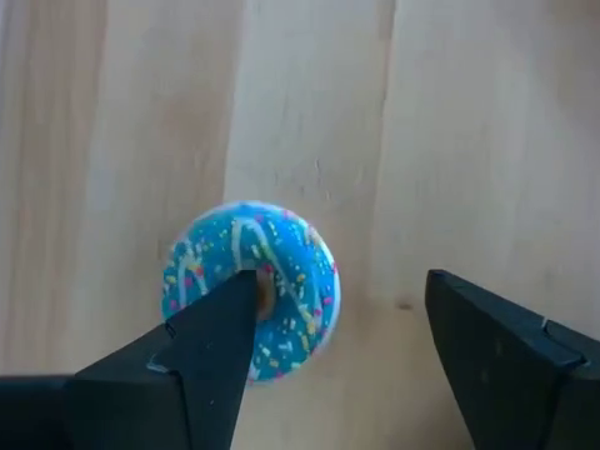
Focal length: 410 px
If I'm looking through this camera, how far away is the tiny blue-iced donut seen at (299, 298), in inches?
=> Roughly 4.3 inches from the viewpoint.
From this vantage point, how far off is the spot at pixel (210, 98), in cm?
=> 12.5 centimetres or so.
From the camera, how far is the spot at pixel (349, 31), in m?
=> It's about 0.122 metres away.
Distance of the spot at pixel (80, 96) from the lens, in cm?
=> Looks like 12.8 centimetres.
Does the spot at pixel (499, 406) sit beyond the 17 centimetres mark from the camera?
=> no
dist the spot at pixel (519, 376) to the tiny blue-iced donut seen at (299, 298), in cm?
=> 5.6 centimetres
